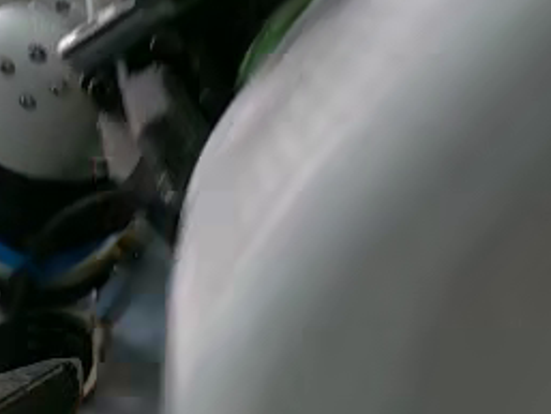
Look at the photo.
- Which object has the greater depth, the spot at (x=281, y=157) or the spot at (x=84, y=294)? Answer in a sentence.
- The farther one is the spot at (x=84, y=294).
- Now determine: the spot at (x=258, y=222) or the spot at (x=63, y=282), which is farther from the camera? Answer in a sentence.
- The spot at (x=63, y=282) sits farther back.
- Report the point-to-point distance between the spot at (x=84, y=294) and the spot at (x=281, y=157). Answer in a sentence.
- The distance is about 274 mm.
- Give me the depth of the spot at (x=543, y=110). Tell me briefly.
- 60 mm from the camera.
